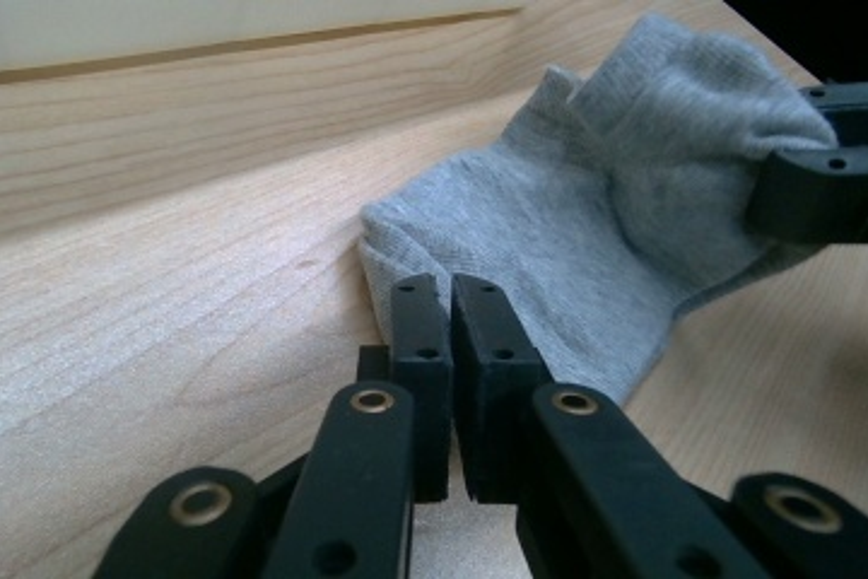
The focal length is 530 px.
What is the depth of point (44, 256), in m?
0.101
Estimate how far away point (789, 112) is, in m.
0.115
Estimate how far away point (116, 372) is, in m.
0.095
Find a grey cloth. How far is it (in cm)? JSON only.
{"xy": [584, 211], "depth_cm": 15.0}
